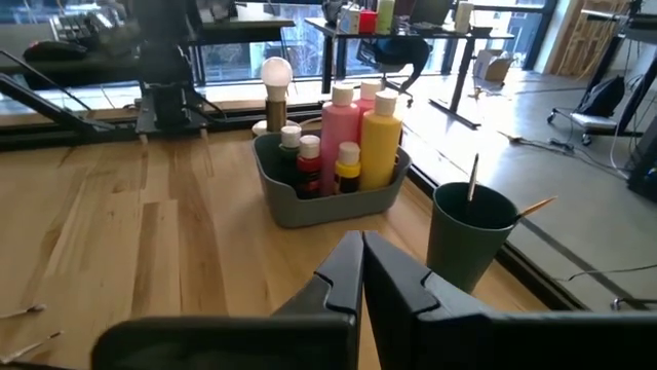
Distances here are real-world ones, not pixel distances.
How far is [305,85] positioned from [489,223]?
3184 millimetres

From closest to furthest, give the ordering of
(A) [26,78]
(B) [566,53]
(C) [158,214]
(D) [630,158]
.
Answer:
1. (C) [158,214]
2. (A) [26,78]
3. (D) [630,158]
4. (B) [566,53]

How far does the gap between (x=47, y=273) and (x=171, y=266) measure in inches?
4.94

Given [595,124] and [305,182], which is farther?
[595,124]

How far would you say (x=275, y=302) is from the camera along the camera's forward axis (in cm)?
34.3

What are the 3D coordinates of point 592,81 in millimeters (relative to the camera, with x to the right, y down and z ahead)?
(2476, -991, 3161)

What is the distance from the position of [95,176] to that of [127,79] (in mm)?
479

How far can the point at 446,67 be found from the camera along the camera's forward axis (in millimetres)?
3867

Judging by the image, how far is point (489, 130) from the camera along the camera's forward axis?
118.36 inches

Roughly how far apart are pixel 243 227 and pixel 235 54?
3.212m

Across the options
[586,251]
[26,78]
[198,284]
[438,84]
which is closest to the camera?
[198,284]

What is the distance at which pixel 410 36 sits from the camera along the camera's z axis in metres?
2.307

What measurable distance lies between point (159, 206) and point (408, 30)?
2374mm

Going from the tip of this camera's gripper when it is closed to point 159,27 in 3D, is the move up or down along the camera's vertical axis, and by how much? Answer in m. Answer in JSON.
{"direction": "up", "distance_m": 0.220}

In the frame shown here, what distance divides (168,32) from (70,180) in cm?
27.9

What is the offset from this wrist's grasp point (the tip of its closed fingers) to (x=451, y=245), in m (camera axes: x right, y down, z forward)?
(0.102, 0.040, 0.213)

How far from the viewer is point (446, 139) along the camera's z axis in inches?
109.60

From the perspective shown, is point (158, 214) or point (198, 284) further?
point (158, 214)

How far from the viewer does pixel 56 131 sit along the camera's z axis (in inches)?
23.35

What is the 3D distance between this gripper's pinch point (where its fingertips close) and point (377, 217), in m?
0.370

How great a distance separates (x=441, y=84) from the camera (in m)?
3.819

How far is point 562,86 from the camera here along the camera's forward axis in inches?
172.33

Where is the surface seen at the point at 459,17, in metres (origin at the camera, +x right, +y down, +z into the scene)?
(0.946, -1.272, 2.517)

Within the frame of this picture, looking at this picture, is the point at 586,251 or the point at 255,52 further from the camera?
the point at 255,52

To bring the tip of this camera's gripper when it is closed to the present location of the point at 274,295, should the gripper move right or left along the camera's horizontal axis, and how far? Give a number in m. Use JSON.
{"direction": "left", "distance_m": 0.075}

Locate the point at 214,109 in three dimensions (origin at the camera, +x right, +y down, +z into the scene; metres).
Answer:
(-0.259, -0.161, 0.708)

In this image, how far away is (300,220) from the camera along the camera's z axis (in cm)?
42.9
